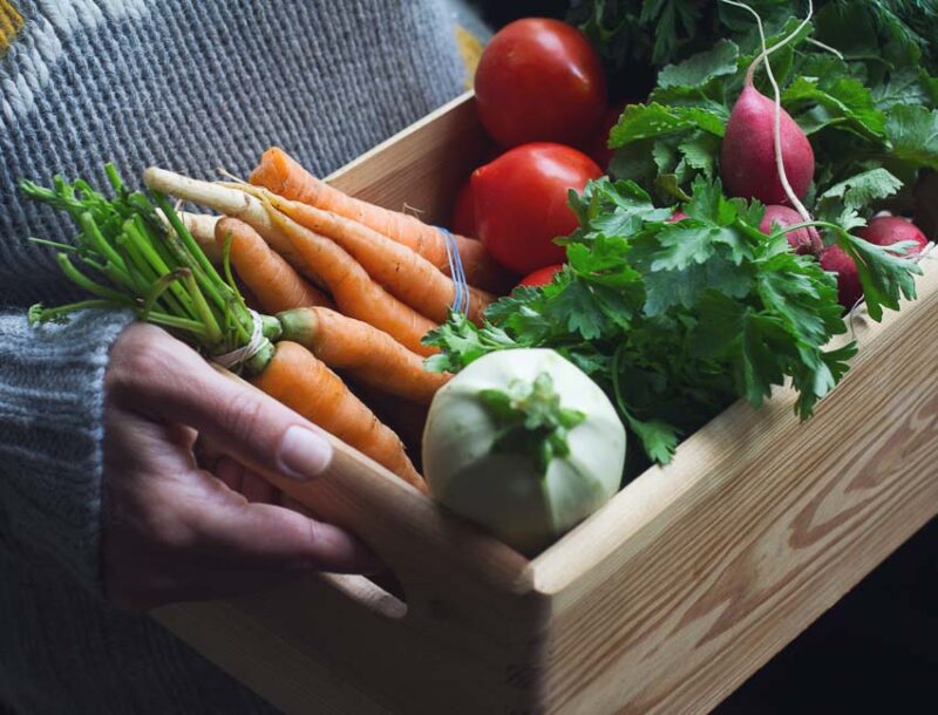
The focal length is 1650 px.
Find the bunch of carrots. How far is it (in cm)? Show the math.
Location: (290, 278)
Edges: (22, 186), (448, 376)
Size in pixels = √((448 − 22)² + (376 − 186)²) = 466 px
True size ≈ 19.7 cm
Depth = focal length × true size ÷ size in pixels = 1650 × 19.7 ÷ 466 = 69.8 cm
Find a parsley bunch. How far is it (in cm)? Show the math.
Location: (679, 310)
Edges: (429, 334), (911, 295)
Size in pixels = √((911 − 429)² + (334 − 295)²) = 484 px
True size ≈ 17.9 cm
Depth = focal length × true size ÷ size in pixels = 1650 × 17.9 ÷ 484 = 61.0 cm
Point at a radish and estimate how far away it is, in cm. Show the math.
Location: (760, 152)
Edges: (746, 73), (780, 203)
Size in pixels = √((780 − 746)² + (203 − 73)²) = 134 px
True size ≈ 5.6 cm
Depth = focal length × true size ÷ size in pixels = 1650 × 5.6 ÷ 134 = 69.0 cm
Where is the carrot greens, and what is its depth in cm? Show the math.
Location: (144, 267)
Edges: (25, 181), (269, 354)
Size in pixels = √((269 − 25)² + (354 − 181)²) = 299 px
True size ≈ 11.5 cm
Depth = focal length × true size ÷ size in pixels = 1650 × 11.5 ÷ 299 = 63.5 cm
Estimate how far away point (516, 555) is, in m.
0.56
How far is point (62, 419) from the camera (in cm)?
62.7
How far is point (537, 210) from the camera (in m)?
0.74
